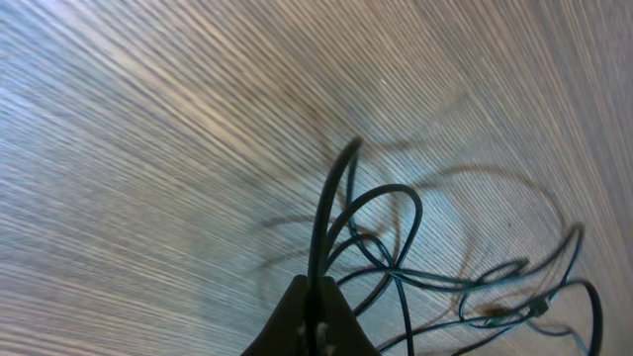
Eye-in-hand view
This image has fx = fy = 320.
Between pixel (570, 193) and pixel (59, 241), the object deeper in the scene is pixel (570, 193).
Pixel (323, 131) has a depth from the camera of 14.9 centimeters.
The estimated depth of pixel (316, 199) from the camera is 16.4 centimeters.
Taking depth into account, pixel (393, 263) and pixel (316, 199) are 7.7 centimeters apart.
